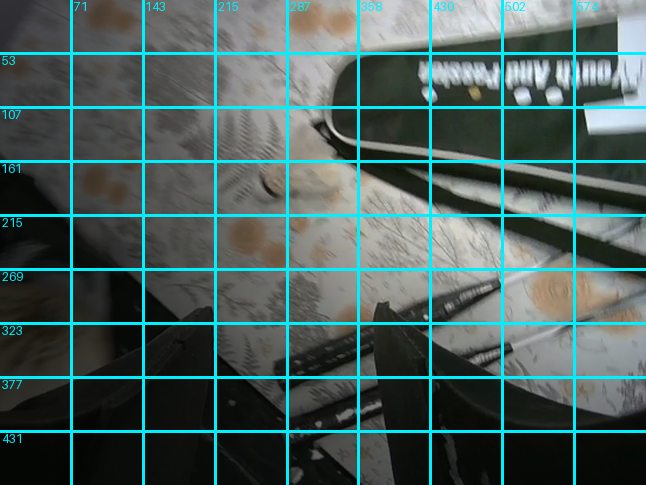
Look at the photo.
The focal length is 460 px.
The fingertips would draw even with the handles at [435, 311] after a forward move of 13.2cm.
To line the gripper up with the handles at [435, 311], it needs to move 11.6cm to the right.
